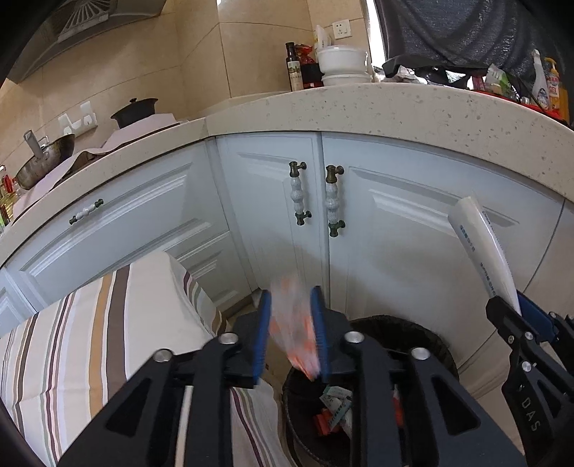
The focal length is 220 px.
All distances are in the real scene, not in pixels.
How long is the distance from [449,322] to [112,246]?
0.778 metres

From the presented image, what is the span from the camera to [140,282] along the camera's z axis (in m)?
0.247

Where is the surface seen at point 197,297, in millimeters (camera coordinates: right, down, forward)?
(-163, 98, 357)

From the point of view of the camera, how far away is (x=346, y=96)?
0.669 feet

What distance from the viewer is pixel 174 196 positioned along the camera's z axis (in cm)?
55.6

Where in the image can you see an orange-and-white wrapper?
(296, 331)

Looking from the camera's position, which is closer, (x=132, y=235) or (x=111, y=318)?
(x=111, y=318)

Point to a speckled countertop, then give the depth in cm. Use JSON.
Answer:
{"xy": [395, 111], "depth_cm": 17.3}

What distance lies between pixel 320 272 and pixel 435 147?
355 mm

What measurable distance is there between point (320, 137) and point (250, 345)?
304 millimetres

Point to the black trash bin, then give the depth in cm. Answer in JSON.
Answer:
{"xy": [405, 331], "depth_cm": 31.9}

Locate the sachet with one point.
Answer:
(483, 252)

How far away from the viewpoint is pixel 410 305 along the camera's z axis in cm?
31.4

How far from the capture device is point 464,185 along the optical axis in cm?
17.5

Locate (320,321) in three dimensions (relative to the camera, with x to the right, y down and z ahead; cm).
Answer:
(1.4, 3.6, 9.3)

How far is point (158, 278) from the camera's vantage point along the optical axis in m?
0.251

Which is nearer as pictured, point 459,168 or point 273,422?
point 459,168

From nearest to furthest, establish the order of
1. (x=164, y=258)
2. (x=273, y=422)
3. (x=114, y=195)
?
(x=273, y=422)
(x=164, y=258)
(x=114, y=195)

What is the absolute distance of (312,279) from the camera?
527 mm

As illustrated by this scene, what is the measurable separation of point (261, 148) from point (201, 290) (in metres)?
0.307

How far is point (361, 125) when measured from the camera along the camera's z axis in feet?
0.702
